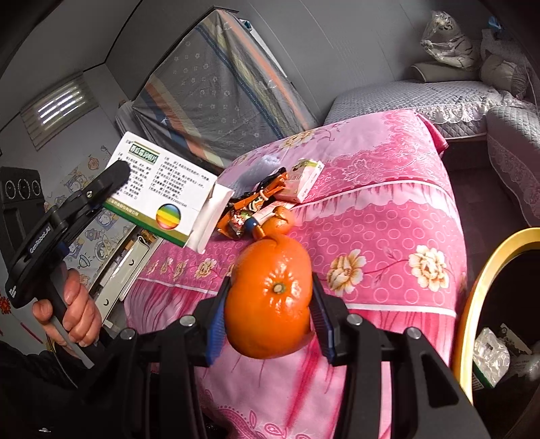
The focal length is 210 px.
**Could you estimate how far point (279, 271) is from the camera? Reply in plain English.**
Somewhere near 96 mm.

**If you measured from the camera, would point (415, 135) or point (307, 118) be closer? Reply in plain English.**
Point (415, 135) is in front.

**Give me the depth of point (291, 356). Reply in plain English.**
163 mm.

